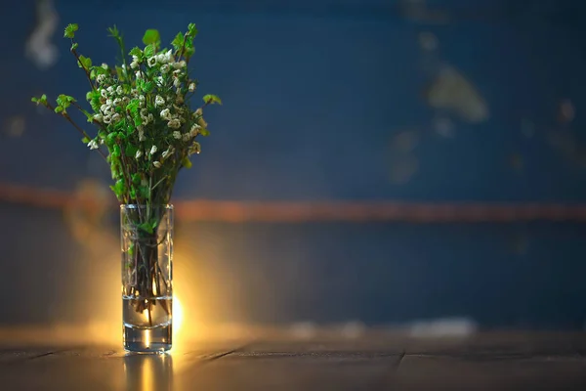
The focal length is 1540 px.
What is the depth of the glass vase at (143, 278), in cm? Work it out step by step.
Edges: (147, 205), (146, 352)
Real size ≈ 14.6 cm
Size in pixels = √((147 - 146)² + (352 - 205)²) = 147 px
Depth = focal length · real size / size in pixels = 1540 · 14.6 / 147 = 153.0 cm
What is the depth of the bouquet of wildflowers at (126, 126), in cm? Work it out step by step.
Edges: (31, 99), (220, 99)
Real size ≈ 18.6 cm
Size in pixels = 220 - 31 = 189 px
Depth = focal length · real size / size in pixels = 1540 · 18.6 / 189 = 151.6 cm
